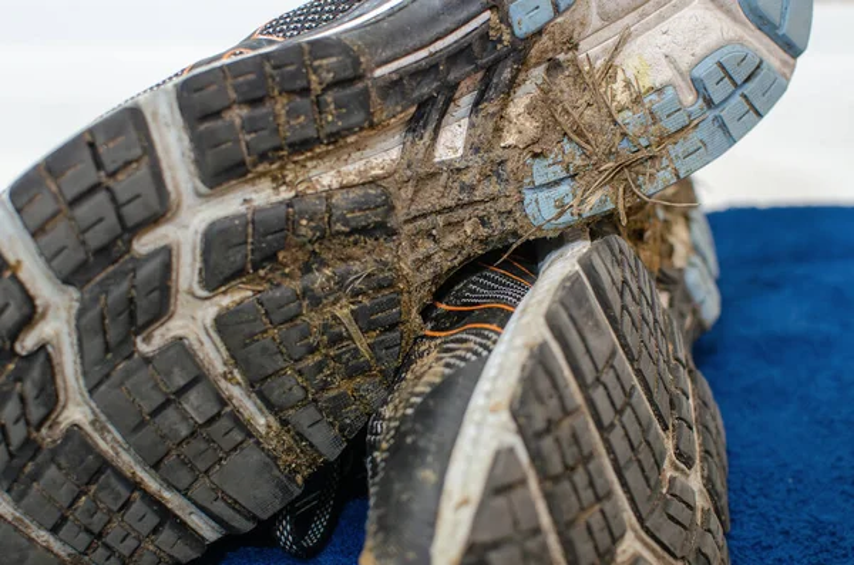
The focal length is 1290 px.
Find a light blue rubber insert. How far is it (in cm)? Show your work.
Position in the image: (698, 145)
Opposite edges: (527, 211), (777, 74)
Span in the image = √((777 − 527)² + (211 − 74)²) = 285 px
Real span ≈ 7.8 cm
Distance = focal length × real span ÷ span in the image = 1290 × 7.8 ÷ 285 = 35.3 cm
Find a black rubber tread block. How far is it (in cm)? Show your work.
Position in the image: (192, 437)
Opposite edges: (117, 365), (271, 514)
Span in the image = √((271 − 117)² + (514 − 365)²) = 214 px
Real span ≈ 5.4 cm
Distance = focal length × real span ÷ span in the image = 1290 × 5.4 ÷ 214 = 32.6 cm
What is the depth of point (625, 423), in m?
0.312
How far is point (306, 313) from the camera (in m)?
0.329
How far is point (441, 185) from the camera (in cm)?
34.4
